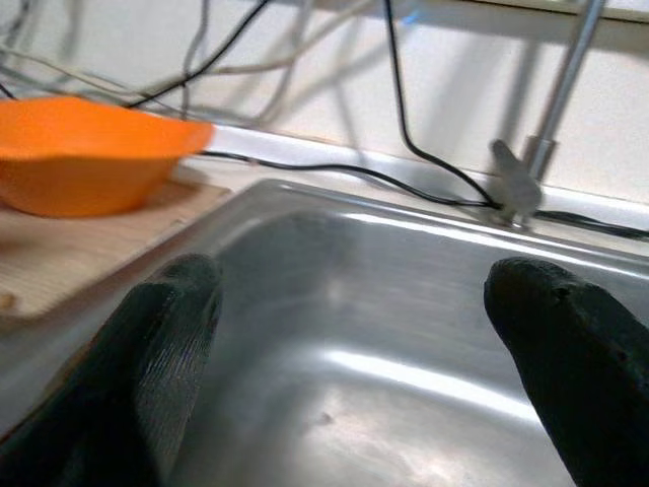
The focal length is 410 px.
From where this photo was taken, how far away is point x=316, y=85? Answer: The camera is 0.470 m from point x=316, y=85.
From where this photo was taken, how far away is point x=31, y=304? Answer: The camera is 0.189 m from point x=31, y=304.
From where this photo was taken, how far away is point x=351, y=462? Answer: The camera is 0.347 m from point x=351, y=462.
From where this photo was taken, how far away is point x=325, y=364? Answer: The camera is 0.434 m from point x=325, y=364.
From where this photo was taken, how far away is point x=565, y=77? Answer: The camera is 0.356 m from point x=565, y=77.
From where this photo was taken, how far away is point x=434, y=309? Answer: The camera is 0.417 m from point x=434, y=309.
